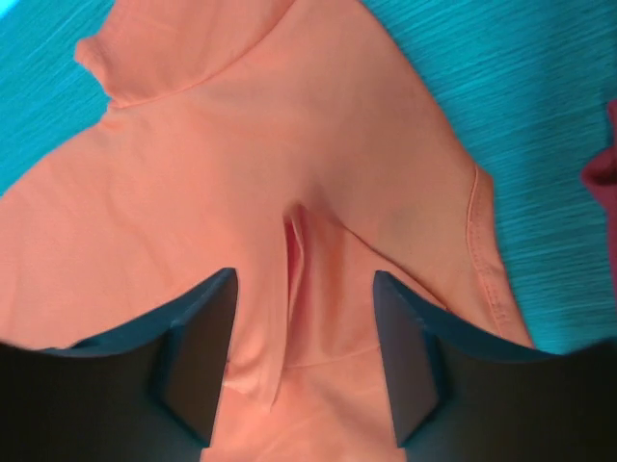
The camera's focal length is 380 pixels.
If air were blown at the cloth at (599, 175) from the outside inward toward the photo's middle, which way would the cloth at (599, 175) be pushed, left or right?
left
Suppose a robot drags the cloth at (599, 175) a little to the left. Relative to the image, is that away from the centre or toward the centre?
toward the centre
